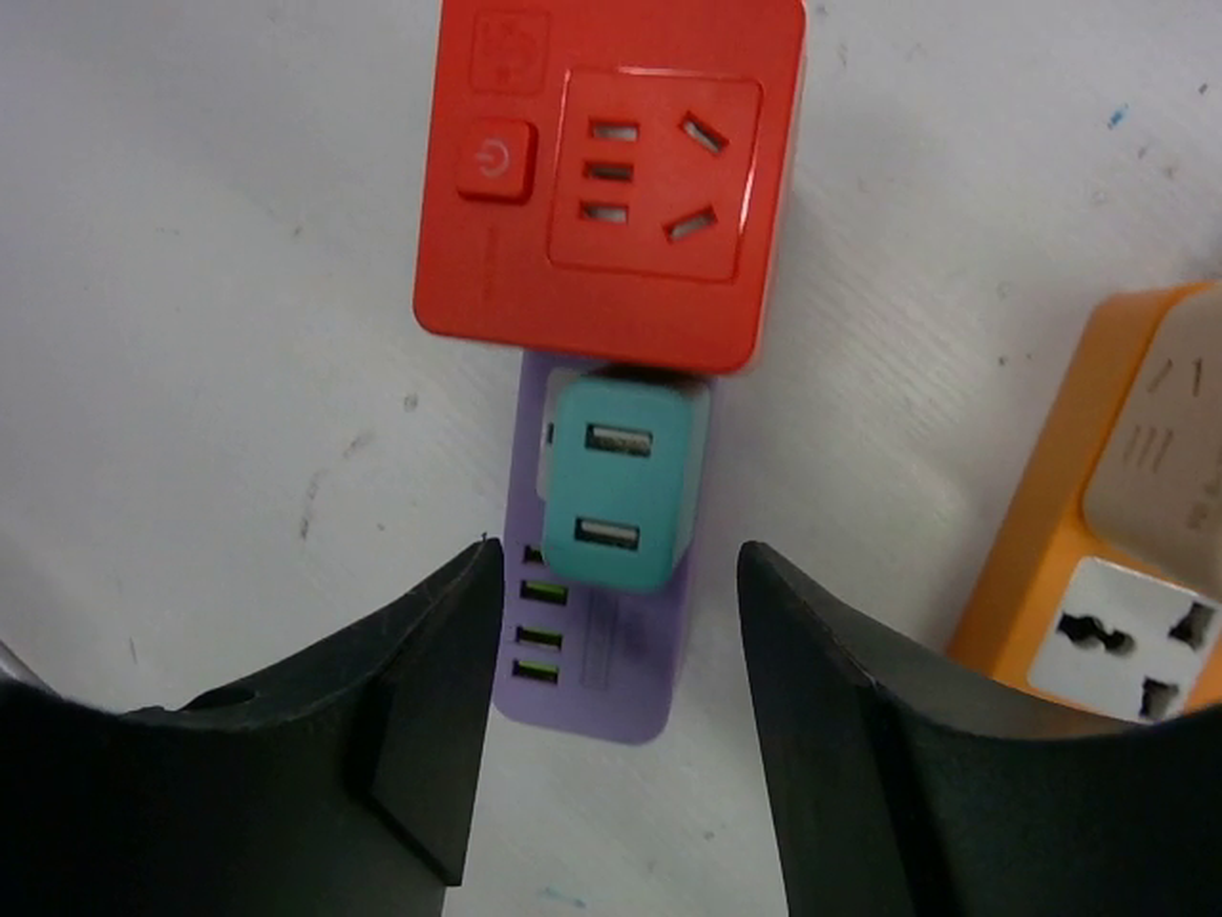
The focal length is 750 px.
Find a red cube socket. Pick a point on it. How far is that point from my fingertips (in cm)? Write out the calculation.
Where the fingertips would meet: at (619, 561), depth ≈ 14.9 cm
Red cube socket: at (613, 138), depth ≈ 12.1 cm
Ahead = object depth − fingertip depth = 12.1 − 14.9 = -2.8 cm
Right of the fingertips ≈ -0.1 cm
Down from the fingertips ≈ -7.2 cm
Distance = √(ahead² + right² + down²) = √((-2.8)² + (-0.1)² + (-7.2)²) = 7.7 cm
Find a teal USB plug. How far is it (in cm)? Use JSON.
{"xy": [631, 434], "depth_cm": 13.8}
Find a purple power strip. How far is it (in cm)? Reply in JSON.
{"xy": [621, 650], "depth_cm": 18.6}
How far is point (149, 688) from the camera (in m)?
0.256
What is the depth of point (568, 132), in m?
0.120
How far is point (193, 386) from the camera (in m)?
0.237
